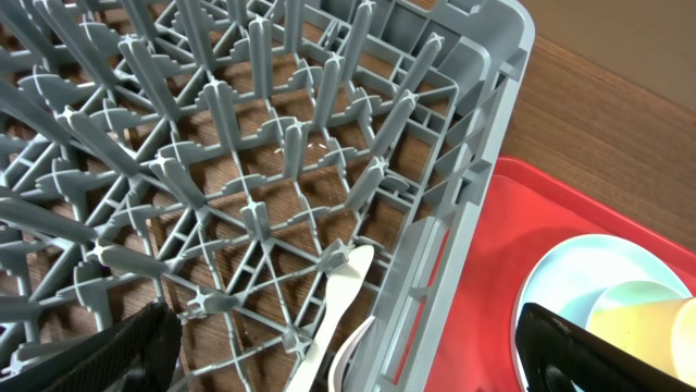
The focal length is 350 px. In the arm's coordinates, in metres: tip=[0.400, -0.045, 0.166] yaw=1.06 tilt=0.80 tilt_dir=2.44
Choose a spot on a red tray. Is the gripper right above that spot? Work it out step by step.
Red tray: at (537, 212)
Where the gripper would land: (303, 316)
Offset right in the picture ≈ 0.212 m
Offset up in the picture ≈ 0.091 m
Picture right, in the arm's axes = (cos(yaw), sin(yaw)) = (cos(1.06), sin(1.06)) = (0.489, 0.872)
Picture up, in the arm's axes = (-sin(yaw), cos(yaw)) = (-0.872, 0.489)
Move = offset right · picture right + offset up · picture up = 0.212 · (0.489, 0.872) + 0.091 · (-0.872, 0.489) = (0.024, 0.229) m
Goal = tip + move = (0.400, -0.045) + (0.024, 0.229) = (0.424, 0.184) m
Length of the move = √(0.024² + 0.229²) = 0.230 m
Lined up (within 0.02 m)? 0.230 ≥ 0.02, so no
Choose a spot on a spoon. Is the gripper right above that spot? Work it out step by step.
Spoon: at (344, 283)
Where the gripper would land: (303, 316)
Offset right in the picture ≈ 0.024 m
Offset up in the picture ≈ 0.022 m
Picture right, in the arm's axes = (cos(yaw), sin(yaw)) = (cos(1.06), sin(1.06)) = (0.489, 0.872)
Picture up, in the arm's axes = (-sin(yaw), cos(yaw)) = (-0.872, 0.489)
Move = offset right · picture right + offset up · picture up = 0.024 · (0.489, 0.872) + 0.022 · (-0.872, 0.489) = (-0.007, 0.032) m
Goal = tip + move = (0.400, -0.045) + (-0.007, 0.032) = (0.393, -0.013) m
Length of the move = √((-0.007)² + 0.032²) = 0.033 m
Lined up (within 0.02 m)? 0.033 ≥ 0.02, so no
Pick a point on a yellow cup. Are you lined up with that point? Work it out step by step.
Yellow cup: at (648, 328)
Where the gripper would land: (303, 316)
Offset right in the picture ≈ 0.216 m
Offset up in the picture ≈ -0.006 m
Picture right, in the arm's axes = (cos(yaw), sin(yaw)) = (cos(1.06), sin(1.06)) = (0.489, 0.872)
Picture up, in the arm's axes = (-sin(yaw), cos(yaw)) = (-0.872, 0.489)
Move = offset right · picture right + offset up · picture up = 0.216 · (0.489, 0.872) + (-0.006) · (-0.872, 0.489) = (0.111, 0.185) m
Goal = tip + move = (0.400, -0.045) + (0.111, 0.185) = (0.511, 0.140) m
Length of the move = √(0.111² + 0.185²) = 0.216 m
Lined up (within 0.02 m)? 0.216 ≥ 0.02, so no
